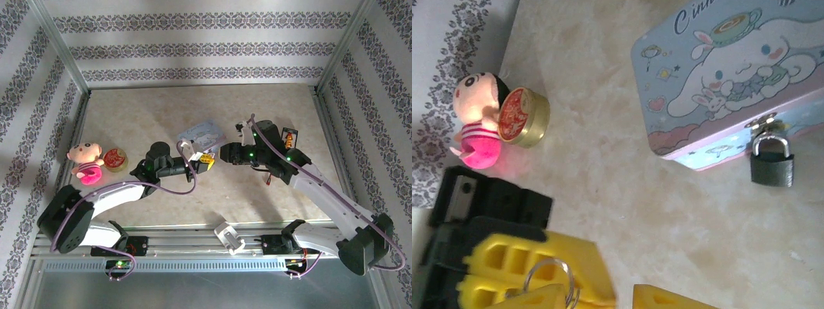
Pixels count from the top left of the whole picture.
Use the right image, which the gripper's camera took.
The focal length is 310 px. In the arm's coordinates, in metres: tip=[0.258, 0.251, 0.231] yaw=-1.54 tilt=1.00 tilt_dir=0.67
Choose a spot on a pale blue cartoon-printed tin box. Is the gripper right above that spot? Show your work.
Pale blue cartoon-printed tin box: at (721, 81)
Where the gripper would land: (780, 282)
Offset right in the picture ≈ 0.001 m
Offset up in the picture ≈ 0.150 m
Picture right, in the arm's axes = (cos(yaw), sin(yaw)) = (cos(-1.54), sin(-1.54)) = (0.031, -1.000)
Picture up, in the arm's axes = (-sin(yaw), cos(yaw)) = (1.000, 0.031)
Move = offset right · picture right + offset up · picture up = 0.001 · (0.031, -1.000) + 0.150 · (1.000, 0.031) = (0.150, 0.004) m
Goal = tip + move = (0.258, 0.251) + (0.150, 0.004) = (0.408, 0.255) m
Length of the move = √(0.150² + 0.004²) = 0.150 m
Lined up (within 0.02 m)? 0.150 ≥ 0.02, so no
